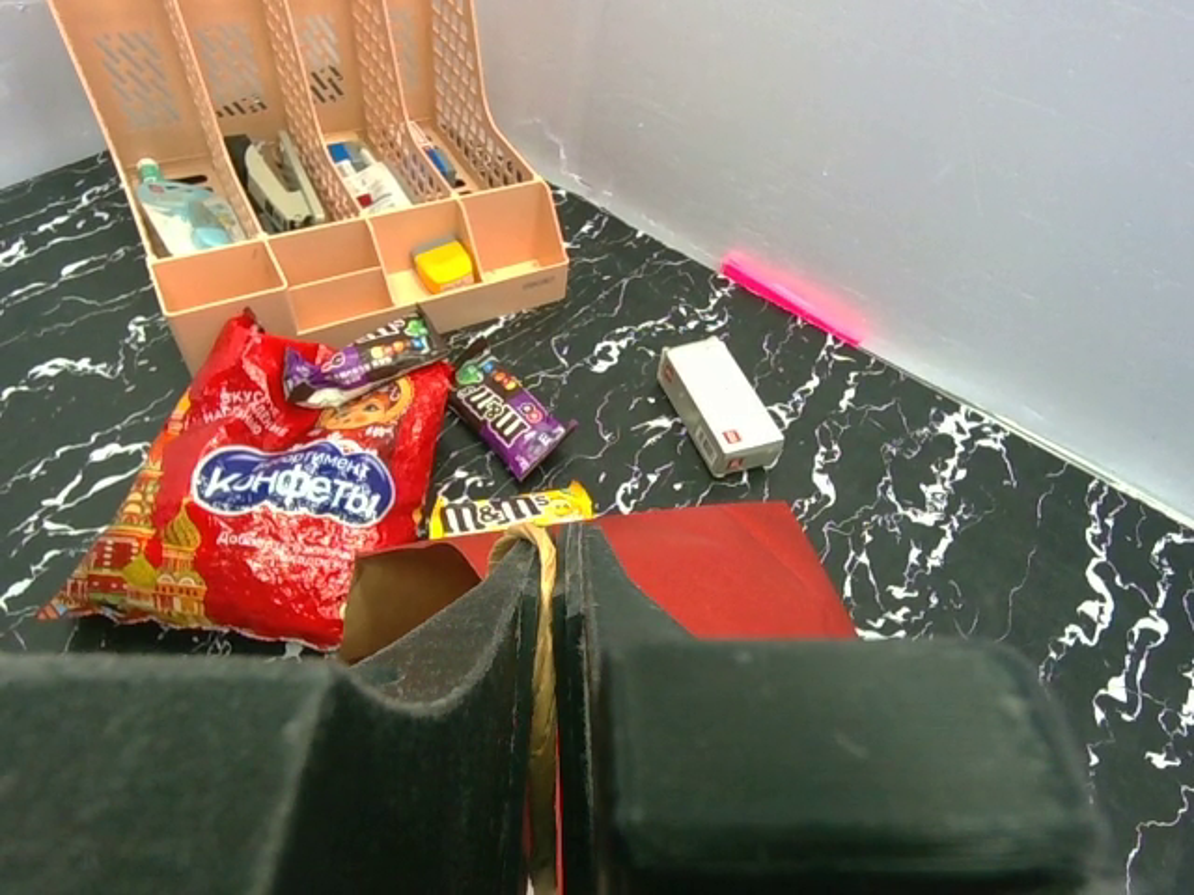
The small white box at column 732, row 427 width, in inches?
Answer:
Roughly 2.4 inches.
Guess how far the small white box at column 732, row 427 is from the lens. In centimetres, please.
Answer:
Estimated at 56.8 centimetres.
